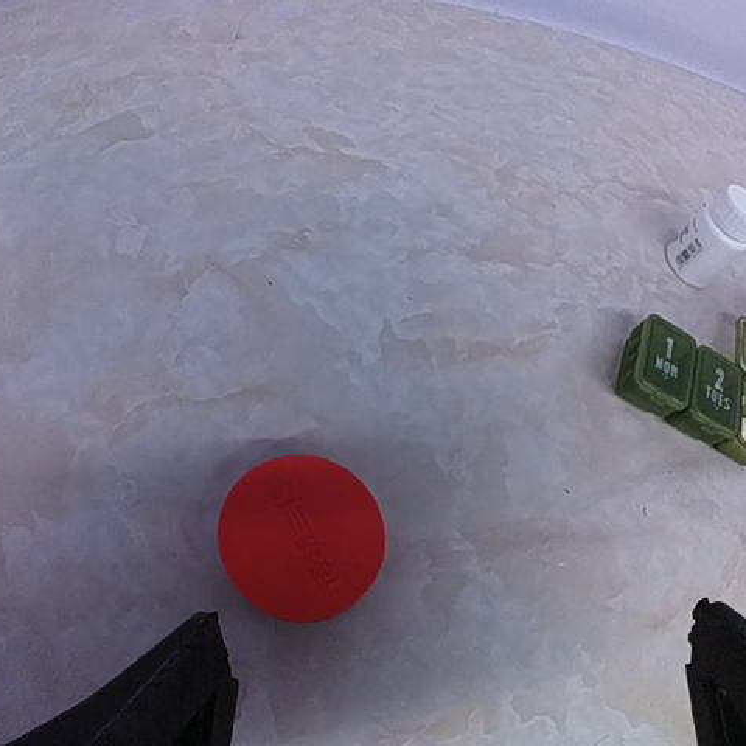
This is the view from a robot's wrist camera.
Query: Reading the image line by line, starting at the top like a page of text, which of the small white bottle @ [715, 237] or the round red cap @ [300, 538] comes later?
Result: the round red cap
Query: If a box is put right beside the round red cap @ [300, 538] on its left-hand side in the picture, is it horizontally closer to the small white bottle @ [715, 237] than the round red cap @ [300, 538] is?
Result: no
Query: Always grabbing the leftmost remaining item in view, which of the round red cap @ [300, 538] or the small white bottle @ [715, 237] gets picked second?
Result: the small white bottle
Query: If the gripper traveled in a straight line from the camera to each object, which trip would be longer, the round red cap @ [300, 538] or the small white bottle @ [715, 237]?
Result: the small white bottle
